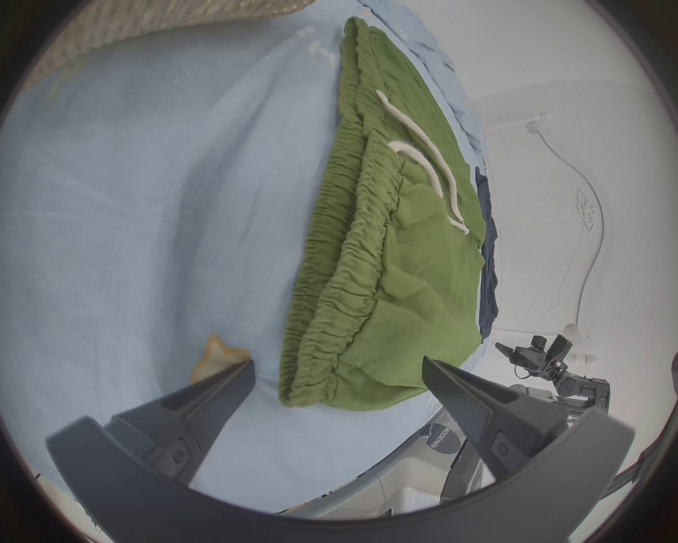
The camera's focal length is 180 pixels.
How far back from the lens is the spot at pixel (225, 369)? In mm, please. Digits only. 67
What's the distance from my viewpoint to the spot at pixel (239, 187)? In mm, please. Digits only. 74
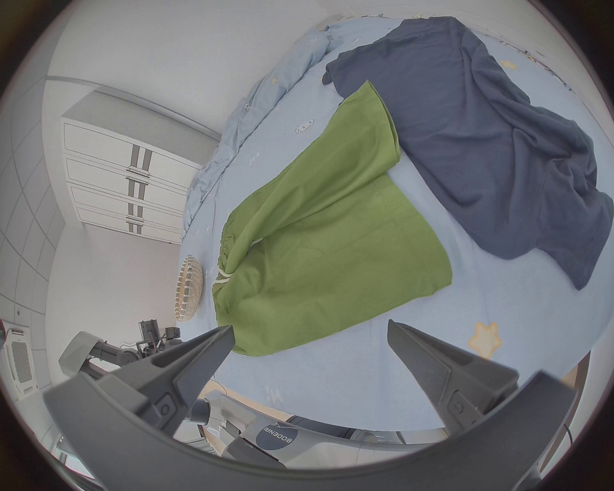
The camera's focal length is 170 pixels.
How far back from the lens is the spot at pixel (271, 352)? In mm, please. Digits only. 238
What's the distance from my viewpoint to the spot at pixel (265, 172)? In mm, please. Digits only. 419
